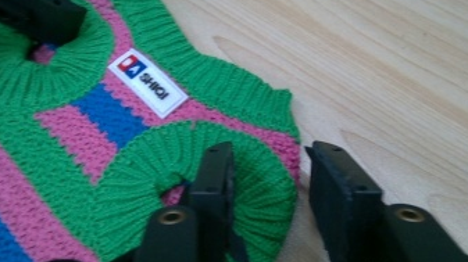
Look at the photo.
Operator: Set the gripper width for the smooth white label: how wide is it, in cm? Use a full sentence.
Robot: The smooth white label is roughly 1.4 centimeters across.
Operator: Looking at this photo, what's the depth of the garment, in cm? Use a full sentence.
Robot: Looking through the camera, the garment is about 11.4 centimeters away.
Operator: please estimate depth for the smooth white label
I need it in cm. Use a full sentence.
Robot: The distance between the lens and the smooth white label is 13.0 centimeters.
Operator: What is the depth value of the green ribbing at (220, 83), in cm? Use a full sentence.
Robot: The green ribbing at (220, 83) has a depth from the camera of 12.7 centimeters.
